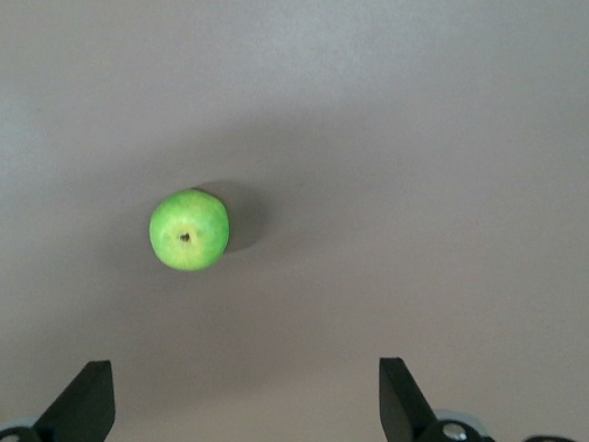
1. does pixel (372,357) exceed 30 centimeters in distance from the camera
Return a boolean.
True
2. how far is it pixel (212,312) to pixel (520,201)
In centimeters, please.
Estimated: 36.5 centimeters.
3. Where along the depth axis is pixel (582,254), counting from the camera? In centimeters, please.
I'd say 51.6 centimeters.
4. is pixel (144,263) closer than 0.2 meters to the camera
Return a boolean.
False
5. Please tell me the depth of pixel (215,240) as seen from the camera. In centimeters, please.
Close to 43.5 centimeters.
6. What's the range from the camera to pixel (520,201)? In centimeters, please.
Maybe 49.5 centimeters.
